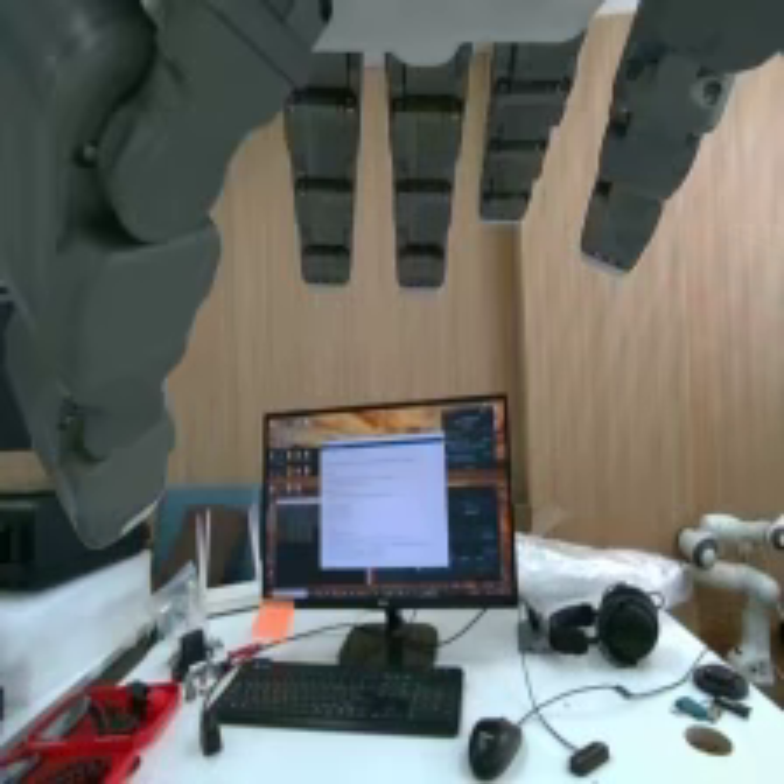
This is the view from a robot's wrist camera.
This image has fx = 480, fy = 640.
- Suppose a sound pulse were emitted from the camera. Which would it hit sooner, the monitor or the mouse?
= the mouse
- If a horizontal line swept down the image from its top edge, which would it touch first, the mouse or the monitor?
= the monitor
- Suppose a cable pulls the mouse and the monitor toward the lens at the same speed. Does the mouse arrive first?
= yes
